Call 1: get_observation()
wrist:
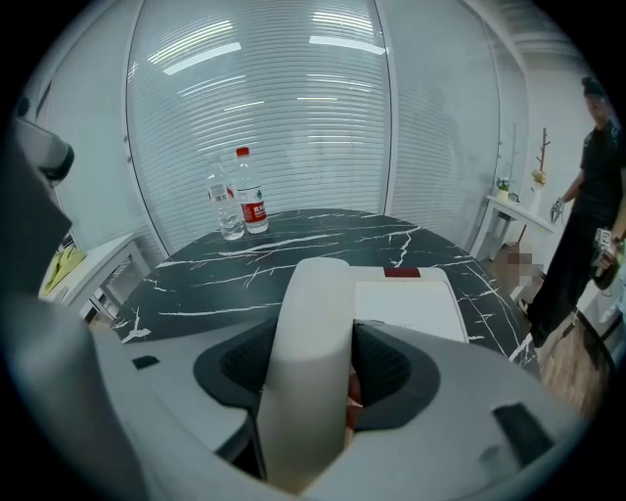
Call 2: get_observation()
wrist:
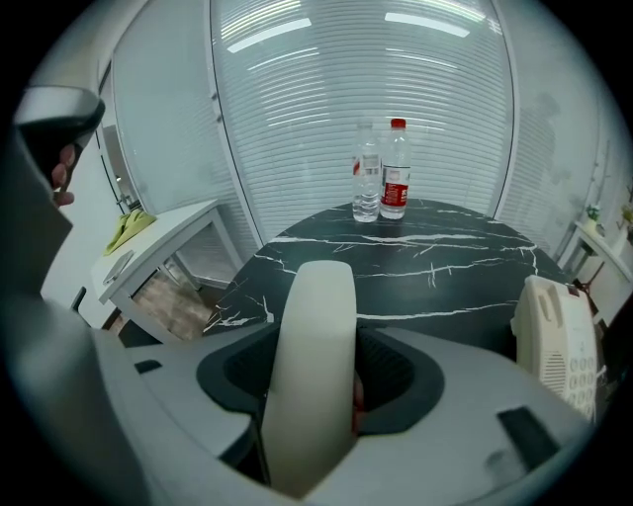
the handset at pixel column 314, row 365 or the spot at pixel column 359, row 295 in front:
the handset at pixel column 314, row 365
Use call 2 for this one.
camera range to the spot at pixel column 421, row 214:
34.8 centimetres
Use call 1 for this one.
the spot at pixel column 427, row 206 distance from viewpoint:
66.9 centimetres
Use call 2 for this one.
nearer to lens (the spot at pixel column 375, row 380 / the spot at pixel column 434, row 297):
the spot at pixel column 375, row 380
